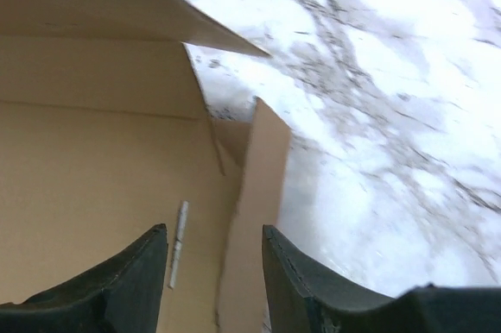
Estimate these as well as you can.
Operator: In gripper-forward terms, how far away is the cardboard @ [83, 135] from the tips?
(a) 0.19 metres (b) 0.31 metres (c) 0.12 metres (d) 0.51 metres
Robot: c
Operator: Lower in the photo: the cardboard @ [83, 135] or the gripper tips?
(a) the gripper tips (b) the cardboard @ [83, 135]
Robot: a
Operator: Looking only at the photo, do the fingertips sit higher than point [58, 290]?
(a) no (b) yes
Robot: b
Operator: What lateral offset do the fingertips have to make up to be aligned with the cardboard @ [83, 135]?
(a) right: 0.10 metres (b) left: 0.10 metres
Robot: b
